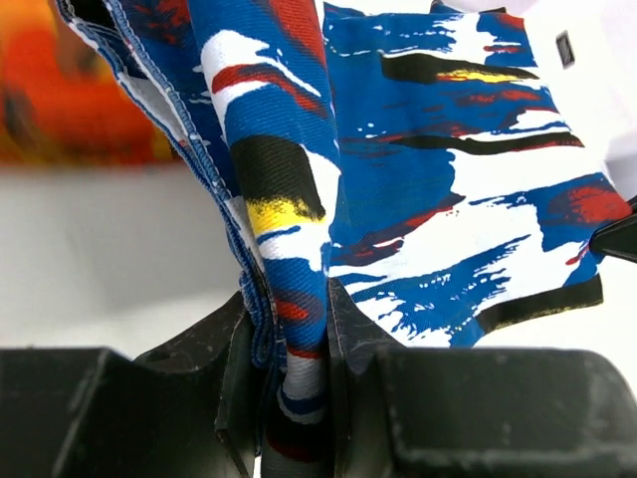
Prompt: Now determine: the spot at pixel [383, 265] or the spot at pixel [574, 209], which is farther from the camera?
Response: the spot at pixel [574, 209]

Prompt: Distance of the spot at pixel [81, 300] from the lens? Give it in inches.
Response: 10.6 inches

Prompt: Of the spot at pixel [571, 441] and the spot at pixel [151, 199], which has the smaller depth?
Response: the spot at pixel [571, 441]

